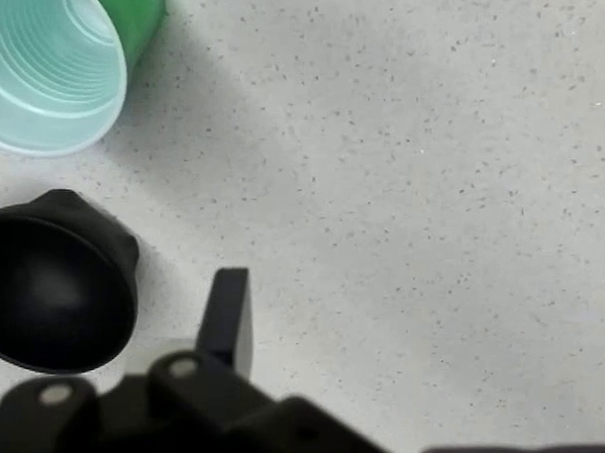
- How far would I have to move to get from the speckled white counter at (422,159) to the black footed bowl at (45,282) in a straight line? Roughly is fine. Tell me briefly.
- Close to 10 in.
- How far from the camera would you say the black footed bowl at (45,282) is? Roughly is fine. Tell me briefly.
- Approximately 19 in.
- How far are pixel (528,58) and pixel (86,27) from each other? Roughly is fine. Tell me briefly.
- My estimate is 9 in.
- How far is pixel (87,132) from me, looking through this camera? Roughly is fine. Tell me briefly.
- The depth is 13 in.
- Work out how far pixel (364,91) is from the camera's viewpoint. Roughly is fine. Tell me briefly.
- The depth is 16 in.
- For this image, determine the depth of the speckled white counter at (422,159). Roughly is fine. Tell me briefly.
- 17 in from the camera.
- Any idea how far pixel (339,157) is from pixel (488,325)? Roughly is fine. Tell me briefly.
- They're about 6 in apart.
